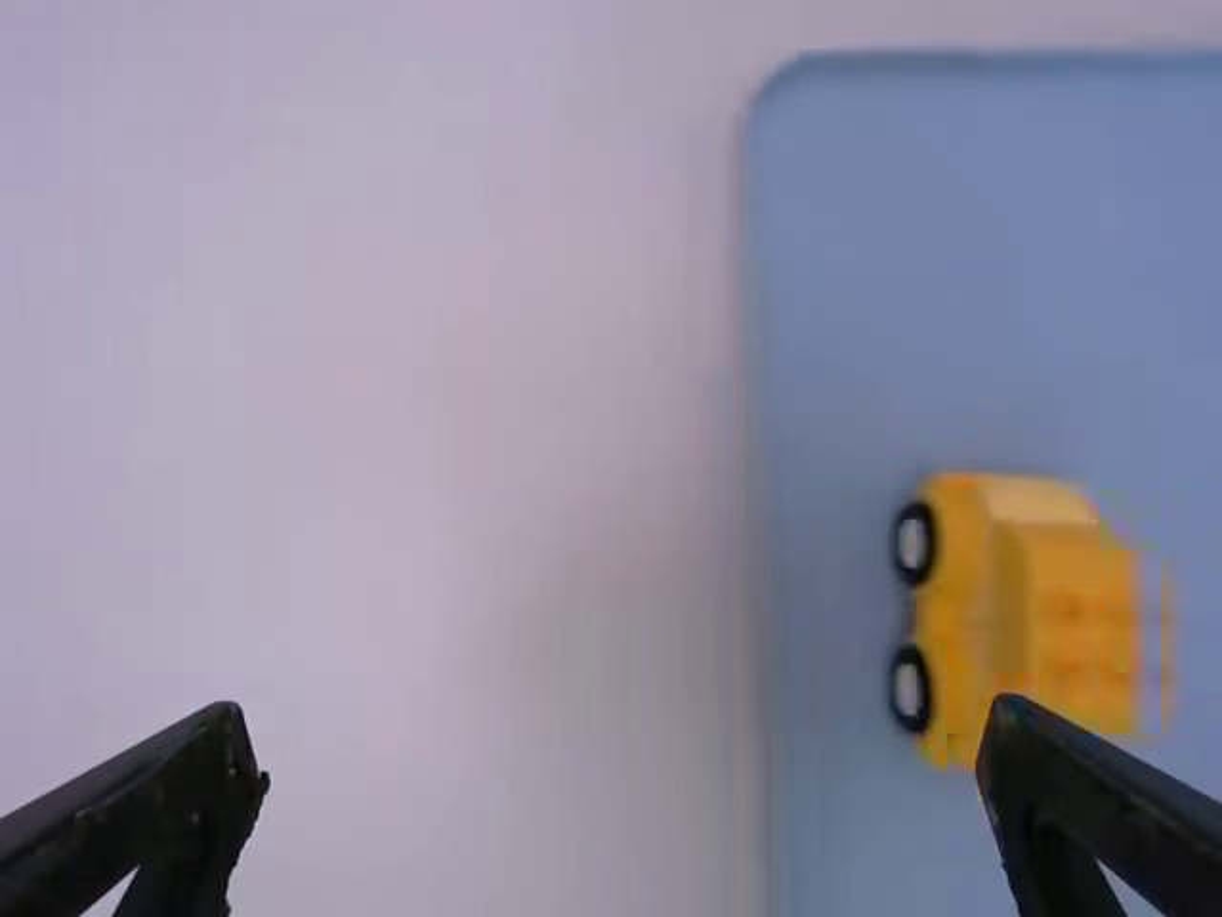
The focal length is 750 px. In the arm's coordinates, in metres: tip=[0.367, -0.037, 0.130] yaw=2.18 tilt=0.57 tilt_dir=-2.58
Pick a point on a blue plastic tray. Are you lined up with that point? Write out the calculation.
Blue plastic tray: at (938, 249)
Where the gripper would land: (606, 624)
Offset right in the picture ≈ 0.123 m
Offset up in the picture ≈ 0.135 m
Picture right, in the arm's axes = (cos(yaw), sin(yaw)) = (cos(2.18), sin(2.18)) = (-0.572, 0.820)
Picture up, in the arm's axes = (-sin(yaw), cos(yaw)) = (-0.820, -0.572)
Move = offset right × picture right + offset up × picture up = 0.123 × (-0.572, 0.820) + 0.135 × (-0.820, -0.572) = (-0.181, 0.024) m
Target = tip + move = (0.367, -0.037) + (-0.181, 0.024) = (0.186, -0.013) m
Length of the move = √((-0.181)² + 0.024²) = 0.183 m
Lined up (within 0.02 m)? 0.183 ≥ 0.02, so no
